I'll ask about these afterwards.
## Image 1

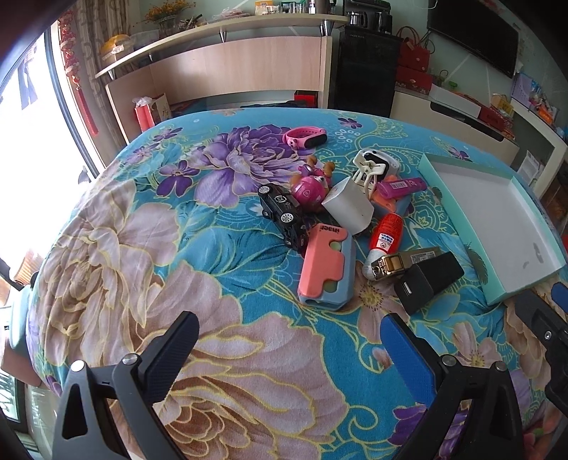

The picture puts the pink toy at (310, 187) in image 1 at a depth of 19.4 centimeters.
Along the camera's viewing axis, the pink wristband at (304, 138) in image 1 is 28.4 centimeters out.
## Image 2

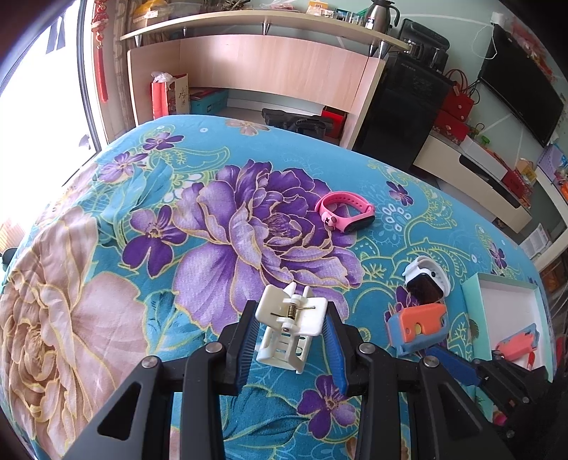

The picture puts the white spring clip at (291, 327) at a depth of 10.7 centimeters.
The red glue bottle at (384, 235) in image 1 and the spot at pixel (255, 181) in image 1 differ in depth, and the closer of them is the red glue bottle at (384, 235) in image 1.
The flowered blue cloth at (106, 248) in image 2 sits 15.3 centimeters from the camera.
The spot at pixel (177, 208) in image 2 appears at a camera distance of 19.6 centimeters.
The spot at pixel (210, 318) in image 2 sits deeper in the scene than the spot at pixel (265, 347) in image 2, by 3.4 centimeters.
